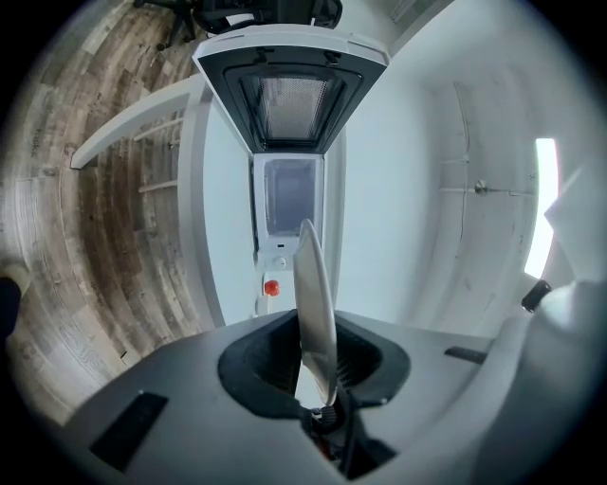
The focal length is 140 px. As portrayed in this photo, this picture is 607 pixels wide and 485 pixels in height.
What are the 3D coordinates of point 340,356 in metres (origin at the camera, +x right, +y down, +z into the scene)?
(0.021, 0.073, 0.073)

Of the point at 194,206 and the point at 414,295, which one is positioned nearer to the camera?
the point at 194,206

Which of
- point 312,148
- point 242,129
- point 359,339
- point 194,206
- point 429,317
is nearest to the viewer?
point 359,339

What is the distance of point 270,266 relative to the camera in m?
0.504

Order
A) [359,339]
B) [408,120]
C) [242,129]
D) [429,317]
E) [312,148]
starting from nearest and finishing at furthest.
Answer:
[359,339], [242,129], [312,148], [408,120], [429,317]

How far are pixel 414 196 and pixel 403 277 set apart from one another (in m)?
1.126

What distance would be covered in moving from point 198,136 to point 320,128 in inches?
9.83

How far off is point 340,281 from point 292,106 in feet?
5.658

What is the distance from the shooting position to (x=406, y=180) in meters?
1.471

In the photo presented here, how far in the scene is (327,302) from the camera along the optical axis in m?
0.082

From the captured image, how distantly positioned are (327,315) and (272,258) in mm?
442

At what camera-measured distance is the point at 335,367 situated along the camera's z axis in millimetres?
73

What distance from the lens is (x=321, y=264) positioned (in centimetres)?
8.9

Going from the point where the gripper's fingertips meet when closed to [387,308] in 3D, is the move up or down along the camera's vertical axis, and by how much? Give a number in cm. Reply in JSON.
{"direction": "down", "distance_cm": 100.8}

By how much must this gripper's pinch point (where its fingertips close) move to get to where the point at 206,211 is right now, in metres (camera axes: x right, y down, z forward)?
(-0.164, -0.097, 0.083)

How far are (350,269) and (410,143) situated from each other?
69.62 inches

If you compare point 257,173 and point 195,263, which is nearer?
point 195,263

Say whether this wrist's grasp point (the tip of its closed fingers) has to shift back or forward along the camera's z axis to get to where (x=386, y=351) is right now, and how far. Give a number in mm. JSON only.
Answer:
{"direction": "back", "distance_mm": 59}

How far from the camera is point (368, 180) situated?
142.6cm

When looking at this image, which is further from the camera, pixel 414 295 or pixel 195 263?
pixel 414 295

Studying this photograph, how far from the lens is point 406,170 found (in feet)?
4.724

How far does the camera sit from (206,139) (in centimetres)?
17.6

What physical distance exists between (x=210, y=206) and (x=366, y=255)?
5.558 ft

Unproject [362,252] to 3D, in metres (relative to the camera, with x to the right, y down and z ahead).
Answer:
(0.655, 0.150, 1.623)

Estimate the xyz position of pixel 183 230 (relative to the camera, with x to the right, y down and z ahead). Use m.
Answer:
(-0.195, -0.014, 0.186)

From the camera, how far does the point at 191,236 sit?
19.0 centimetres

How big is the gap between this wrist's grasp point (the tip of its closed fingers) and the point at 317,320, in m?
0.025
